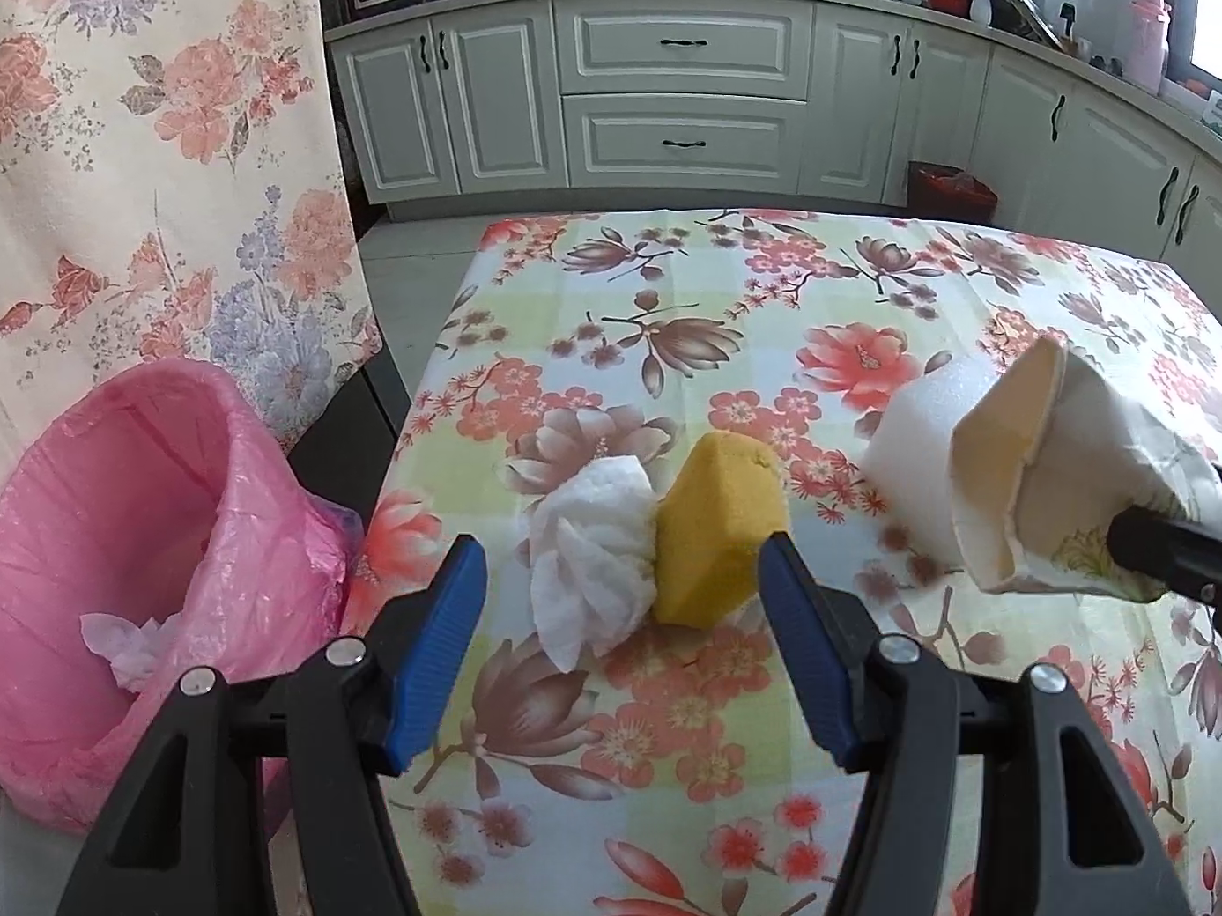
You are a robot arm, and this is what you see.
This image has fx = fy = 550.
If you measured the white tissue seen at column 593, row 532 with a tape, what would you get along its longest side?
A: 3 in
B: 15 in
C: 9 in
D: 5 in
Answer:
A
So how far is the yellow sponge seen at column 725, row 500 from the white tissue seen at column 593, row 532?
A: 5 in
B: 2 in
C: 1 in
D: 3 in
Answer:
B
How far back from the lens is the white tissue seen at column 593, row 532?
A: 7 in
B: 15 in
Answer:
A
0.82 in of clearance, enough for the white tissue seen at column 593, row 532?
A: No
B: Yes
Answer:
A
